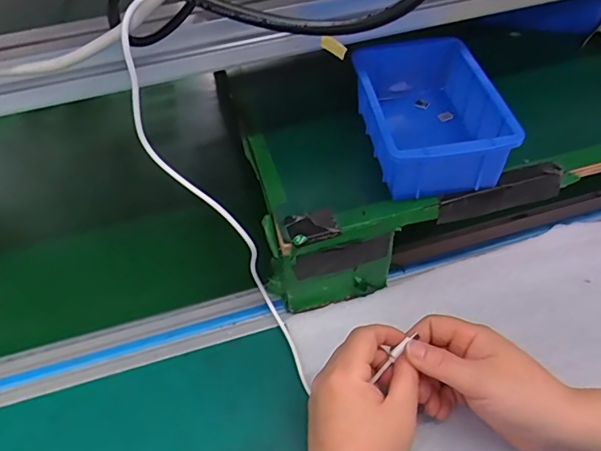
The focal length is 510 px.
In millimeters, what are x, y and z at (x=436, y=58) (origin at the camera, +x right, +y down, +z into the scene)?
(120, -148, 450)

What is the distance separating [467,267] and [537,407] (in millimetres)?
162

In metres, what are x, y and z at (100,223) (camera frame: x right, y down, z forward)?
(-0.218, -0.003, 0.552)

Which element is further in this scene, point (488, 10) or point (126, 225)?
point (126, 225)

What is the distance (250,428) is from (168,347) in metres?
0.11

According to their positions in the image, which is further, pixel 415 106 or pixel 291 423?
pixel 415 106

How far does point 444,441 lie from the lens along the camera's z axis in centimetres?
37.6

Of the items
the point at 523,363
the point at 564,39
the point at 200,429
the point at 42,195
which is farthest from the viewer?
the point at 42,195

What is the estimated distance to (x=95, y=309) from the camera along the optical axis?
502 millimetres

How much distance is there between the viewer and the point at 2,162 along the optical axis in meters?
0.67

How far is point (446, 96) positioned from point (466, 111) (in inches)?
1.71

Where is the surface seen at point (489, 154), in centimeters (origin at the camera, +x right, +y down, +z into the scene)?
(13.3, -5.0, 35.6)

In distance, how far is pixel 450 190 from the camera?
396mm

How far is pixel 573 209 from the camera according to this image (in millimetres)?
531

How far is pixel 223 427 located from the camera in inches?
15.18

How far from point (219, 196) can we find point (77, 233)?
158mm

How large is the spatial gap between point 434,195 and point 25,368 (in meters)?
0.37

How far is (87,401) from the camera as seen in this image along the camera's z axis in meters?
0.41

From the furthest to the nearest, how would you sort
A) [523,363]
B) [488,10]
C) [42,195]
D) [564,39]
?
[42,195] > [564,39] > [488,10] > [523,363]

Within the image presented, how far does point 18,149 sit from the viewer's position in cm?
67.5

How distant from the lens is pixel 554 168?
1.329 ft

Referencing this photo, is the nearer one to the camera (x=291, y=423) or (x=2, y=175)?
(x=291, y=423)
